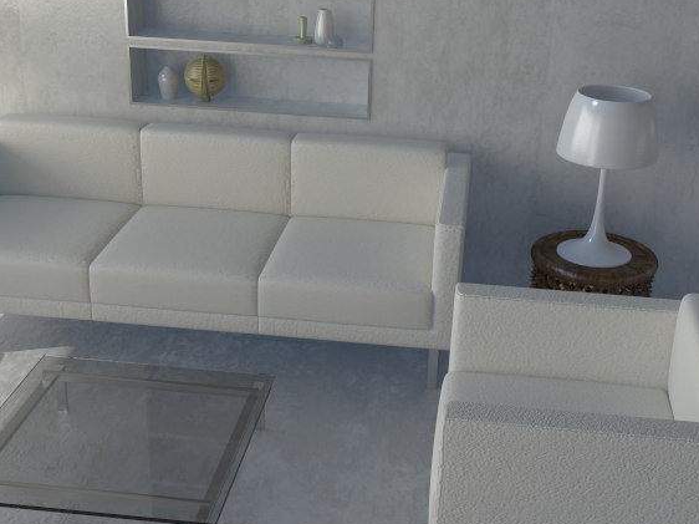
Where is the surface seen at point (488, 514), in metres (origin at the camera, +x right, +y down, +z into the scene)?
(0.31, 0.56, 2.43)

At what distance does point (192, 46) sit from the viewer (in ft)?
13.8

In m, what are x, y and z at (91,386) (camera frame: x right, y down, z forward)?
(-0.76, 0.37, 3.26)

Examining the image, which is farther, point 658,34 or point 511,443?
point 658,34

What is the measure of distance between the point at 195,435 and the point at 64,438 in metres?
0.35

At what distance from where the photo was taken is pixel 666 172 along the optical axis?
4.14 meters

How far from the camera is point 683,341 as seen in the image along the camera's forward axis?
274cm

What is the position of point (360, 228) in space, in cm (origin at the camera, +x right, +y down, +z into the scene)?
(4, -12, 400)

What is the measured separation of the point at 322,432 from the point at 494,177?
4.41ft

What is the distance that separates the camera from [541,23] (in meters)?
4.00

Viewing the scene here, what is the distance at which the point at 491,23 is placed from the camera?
158 inches

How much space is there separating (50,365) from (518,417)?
163cm

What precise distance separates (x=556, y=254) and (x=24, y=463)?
6.49 ft

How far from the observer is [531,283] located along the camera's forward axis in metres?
3.97

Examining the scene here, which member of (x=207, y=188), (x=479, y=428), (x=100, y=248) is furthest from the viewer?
(x=207, y=188)

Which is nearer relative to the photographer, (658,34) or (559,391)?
(559,391)

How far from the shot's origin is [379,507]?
3058 millimetres

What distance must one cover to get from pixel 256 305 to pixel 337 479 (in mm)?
722

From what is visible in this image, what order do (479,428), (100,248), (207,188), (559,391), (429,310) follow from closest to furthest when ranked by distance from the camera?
(479,428) → (559,391) → (429,310) → (100,248) → (207,188)

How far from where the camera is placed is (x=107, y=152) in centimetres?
415

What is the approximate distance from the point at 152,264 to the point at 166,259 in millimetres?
53

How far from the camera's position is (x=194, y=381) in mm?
3306
